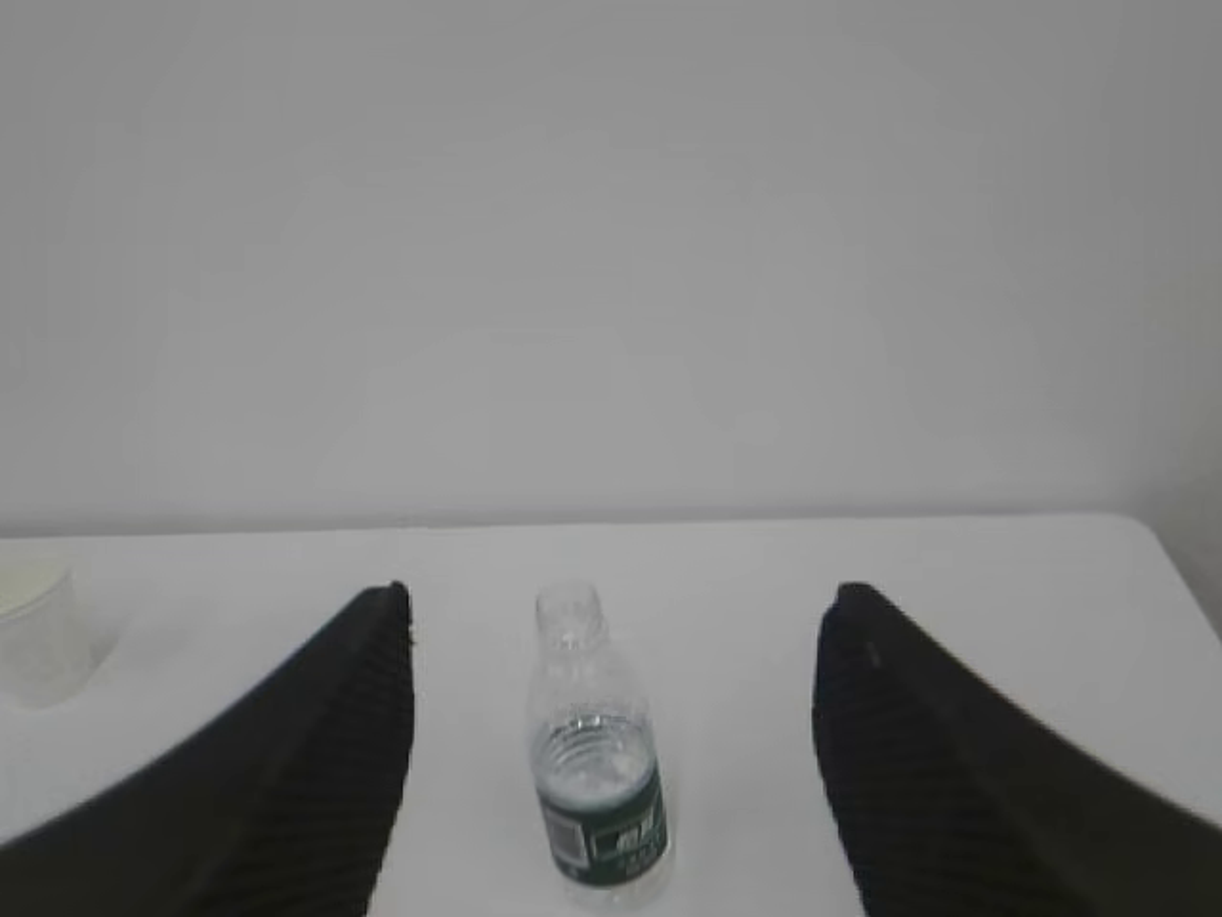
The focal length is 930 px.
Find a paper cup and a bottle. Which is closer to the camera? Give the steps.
Paper cup: pixel (39, 635), depth ≈ 60.0 cm
Bottle: pixel (598, 768), depth ≈ 42.8 cm
Depths: 42.8 < 60.0
Closer: bottle
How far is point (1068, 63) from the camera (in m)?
0.562
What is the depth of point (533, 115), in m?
0.605
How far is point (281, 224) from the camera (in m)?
0.659
